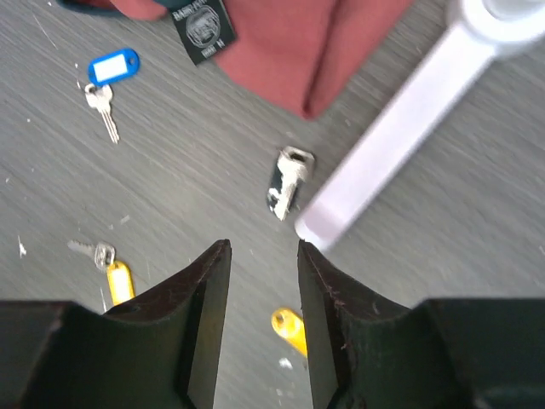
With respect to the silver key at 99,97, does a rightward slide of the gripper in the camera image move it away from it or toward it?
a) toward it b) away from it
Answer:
b)
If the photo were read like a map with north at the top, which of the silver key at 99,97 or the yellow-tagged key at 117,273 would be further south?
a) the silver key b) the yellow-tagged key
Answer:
b)
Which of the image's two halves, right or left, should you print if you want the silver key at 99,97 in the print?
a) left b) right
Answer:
a)
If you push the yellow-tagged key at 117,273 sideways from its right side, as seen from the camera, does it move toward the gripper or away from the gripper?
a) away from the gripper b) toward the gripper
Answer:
a)
